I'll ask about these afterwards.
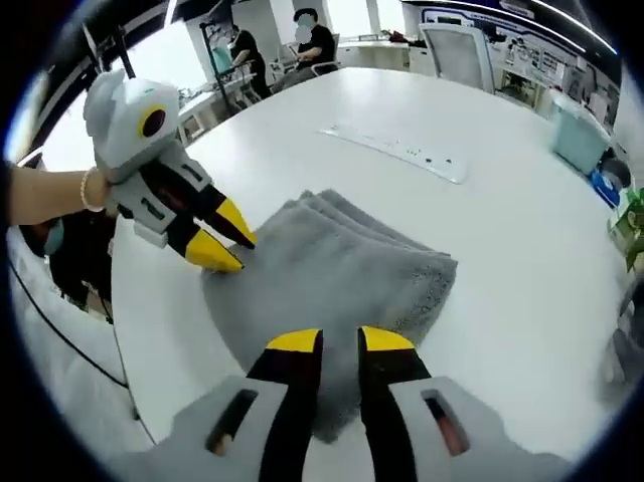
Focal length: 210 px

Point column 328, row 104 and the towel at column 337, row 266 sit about 48.7 centimeters from each other.
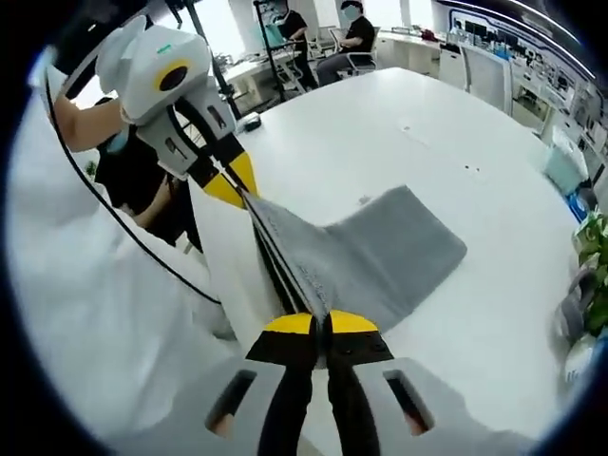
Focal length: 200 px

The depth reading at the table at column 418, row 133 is 45.5 centimeters.
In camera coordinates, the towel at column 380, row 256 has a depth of 29.7 centimeters.
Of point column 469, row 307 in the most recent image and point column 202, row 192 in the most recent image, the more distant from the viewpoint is point column 202, row 192 in the most recent image.
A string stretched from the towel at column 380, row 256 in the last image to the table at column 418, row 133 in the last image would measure 37.9 centimeters.
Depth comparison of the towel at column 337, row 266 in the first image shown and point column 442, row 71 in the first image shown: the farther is point column 442, row 71 in the first image shown.
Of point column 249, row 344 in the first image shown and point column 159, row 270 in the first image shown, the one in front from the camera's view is point column 249, row 344 in the first image shown.
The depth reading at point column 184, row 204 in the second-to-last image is 16.0 centimeters.
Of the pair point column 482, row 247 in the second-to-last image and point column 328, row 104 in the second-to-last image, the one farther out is point column 328, row 104 in the second-to-last image.
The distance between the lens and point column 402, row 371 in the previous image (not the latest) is 6.4 centimeters.
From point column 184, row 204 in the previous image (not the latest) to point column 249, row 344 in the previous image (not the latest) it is 13.9 centimeters.
